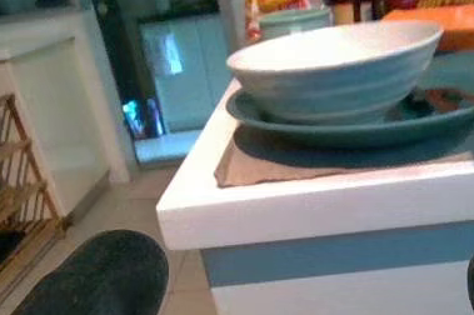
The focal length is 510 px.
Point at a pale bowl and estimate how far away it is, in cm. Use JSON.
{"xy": [330, 66], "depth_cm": 30.8}
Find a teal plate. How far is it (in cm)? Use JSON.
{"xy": [464, 79], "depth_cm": 42.0}
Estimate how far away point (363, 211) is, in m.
0.311
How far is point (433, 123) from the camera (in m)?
0.315
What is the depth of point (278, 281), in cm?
35.4
